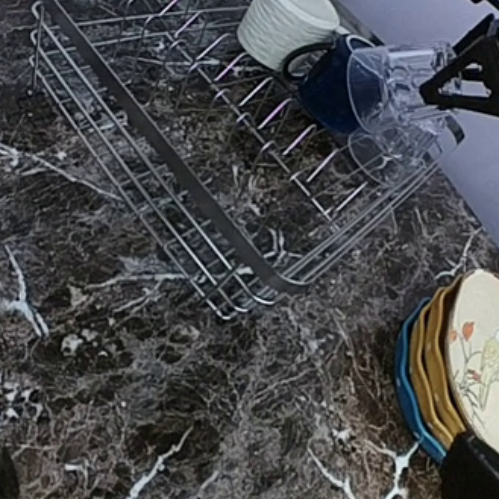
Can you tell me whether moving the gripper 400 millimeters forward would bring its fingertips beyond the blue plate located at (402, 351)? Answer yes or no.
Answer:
yes
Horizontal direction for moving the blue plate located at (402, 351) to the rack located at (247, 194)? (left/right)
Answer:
left
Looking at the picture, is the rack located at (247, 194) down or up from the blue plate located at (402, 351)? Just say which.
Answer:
up
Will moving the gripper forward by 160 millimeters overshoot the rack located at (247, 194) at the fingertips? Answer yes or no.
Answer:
no
